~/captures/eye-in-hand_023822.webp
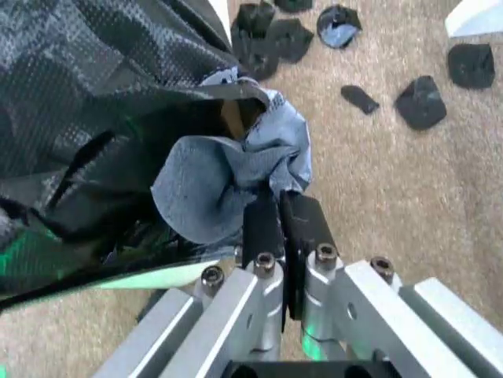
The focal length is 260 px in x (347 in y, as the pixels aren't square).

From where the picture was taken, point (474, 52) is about 37.2 centimeters away.
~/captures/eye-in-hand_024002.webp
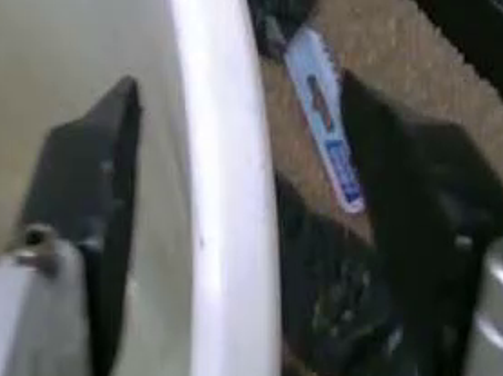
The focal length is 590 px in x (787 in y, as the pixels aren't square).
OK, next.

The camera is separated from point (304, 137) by 35.4 centimeters.
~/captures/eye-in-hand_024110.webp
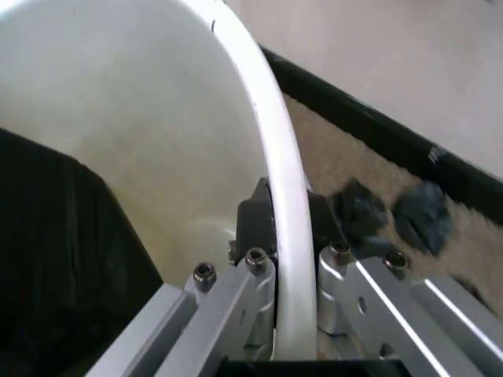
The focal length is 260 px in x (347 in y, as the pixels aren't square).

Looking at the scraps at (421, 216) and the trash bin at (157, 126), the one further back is the scraps.
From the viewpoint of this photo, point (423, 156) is 31.0 centimeters away.
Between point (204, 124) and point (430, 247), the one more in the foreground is point (204, 124).
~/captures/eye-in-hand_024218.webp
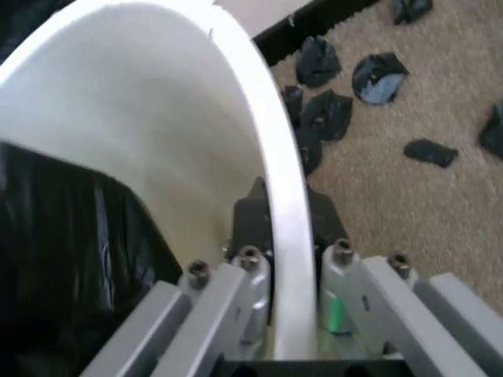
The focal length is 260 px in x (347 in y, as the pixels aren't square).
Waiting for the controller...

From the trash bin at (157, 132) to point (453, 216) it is 32.1 centimeters.
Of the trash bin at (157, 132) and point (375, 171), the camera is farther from point (375, 171).
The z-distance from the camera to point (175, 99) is 16.9 centimeters.
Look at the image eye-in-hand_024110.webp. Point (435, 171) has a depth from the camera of 31.4 centimeters.
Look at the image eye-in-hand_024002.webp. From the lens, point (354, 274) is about 33.4 centimeters away.
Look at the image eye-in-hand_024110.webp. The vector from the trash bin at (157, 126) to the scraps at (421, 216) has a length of 33.0 centimeters.
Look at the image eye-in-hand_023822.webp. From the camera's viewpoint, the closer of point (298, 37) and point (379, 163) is point (379, 163).
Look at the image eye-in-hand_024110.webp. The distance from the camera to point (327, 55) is 31.1 centimeters.
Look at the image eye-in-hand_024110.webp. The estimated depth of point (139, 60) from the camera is 15.8 centimeters.
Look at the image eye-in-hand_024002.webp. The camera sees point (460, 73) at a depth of 36.2 centimeters.
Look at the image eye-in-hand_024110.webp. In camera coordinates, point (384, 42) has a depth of 25.0 centimeters.
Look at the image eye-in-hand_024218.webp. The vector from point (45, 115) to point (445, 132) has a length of 40.7 centimeters.
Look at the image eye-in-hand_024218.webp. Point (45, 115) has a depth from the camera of 17.0 centimeters.
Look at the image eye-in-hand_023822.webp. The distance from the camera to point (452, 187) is 32.5 centimeters.
